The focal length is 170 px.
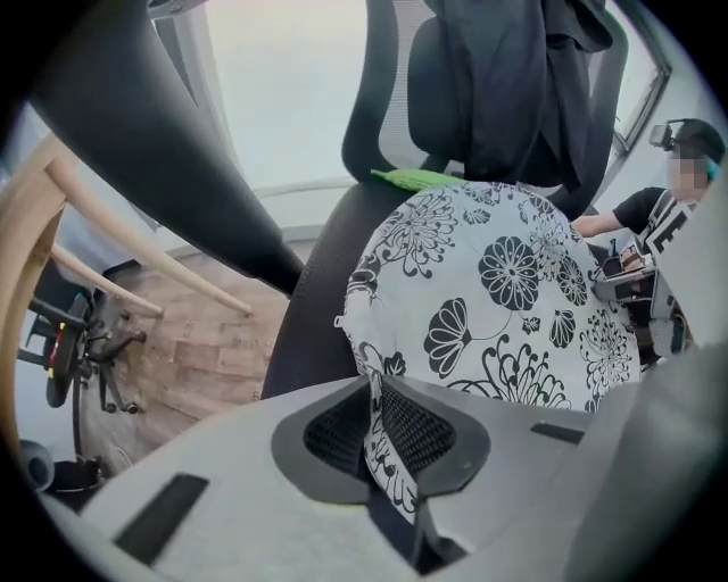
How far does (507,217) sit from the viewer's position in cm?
17.2

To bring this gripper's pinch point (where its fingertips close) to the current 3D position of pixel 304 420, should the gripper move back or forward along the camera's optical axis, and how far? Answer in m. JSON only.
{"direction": "back", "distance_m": 0.050}

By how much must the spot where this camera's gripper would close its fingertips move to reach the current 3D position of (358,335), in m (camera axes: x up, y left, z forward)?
(0.023, 0.015, 0.005)

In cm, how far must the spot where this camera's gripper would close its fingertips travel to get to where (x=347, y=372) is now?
2.5

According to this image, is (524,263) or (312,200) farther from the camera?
(312,200)

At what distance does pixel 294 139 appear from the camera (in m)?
0.60

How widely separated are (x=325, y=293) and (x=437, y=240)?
115 millimetres

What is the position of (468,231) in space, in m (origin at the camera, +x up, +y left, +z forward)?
(0.065, -0.108, 0.166)

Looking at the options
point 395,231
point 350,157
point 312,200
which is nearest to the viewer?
point 395,231

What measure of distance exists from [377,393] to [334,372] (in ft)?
0.11

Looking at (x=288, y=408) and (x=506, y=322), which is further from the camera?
(x=506, y=322)

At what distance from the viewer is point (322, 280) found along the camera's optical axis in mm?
153

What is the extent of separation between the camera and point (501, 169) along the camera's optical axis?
191 millimetres

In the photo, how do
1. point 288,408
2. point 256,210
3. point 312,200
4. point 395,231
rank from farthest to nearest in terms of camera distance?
point 312,200, point 395,231, point 256,210, point 288,408

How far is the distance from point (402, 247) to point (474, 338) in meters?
0.10

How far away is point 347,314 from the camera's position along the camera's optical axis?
0.12m

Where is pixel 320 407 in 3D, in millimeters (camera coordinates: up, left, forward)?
(-55, 23, 70)

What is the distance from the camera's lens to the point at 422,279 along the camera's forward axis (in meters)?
0.14

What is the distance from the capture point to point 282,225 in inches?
28.40

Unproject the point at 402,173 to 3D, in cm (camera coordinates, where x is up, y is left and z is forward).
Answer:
(18.4, -5.2, 23.7)

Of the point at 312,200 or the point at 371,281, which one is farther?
the point at 312,200

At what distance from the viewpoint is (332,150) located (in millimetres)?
669

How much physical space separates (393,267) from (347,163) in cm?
22.5

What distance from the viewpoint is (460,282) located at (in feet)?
0.47

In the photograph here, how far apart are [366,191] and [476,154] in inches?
6.79

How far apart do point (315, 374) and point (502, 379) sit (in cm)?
14.6

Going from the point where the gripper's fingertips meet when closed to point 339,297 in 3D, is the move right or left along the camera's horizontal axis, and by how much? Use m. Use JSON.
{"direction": "left", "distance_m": 0.033}
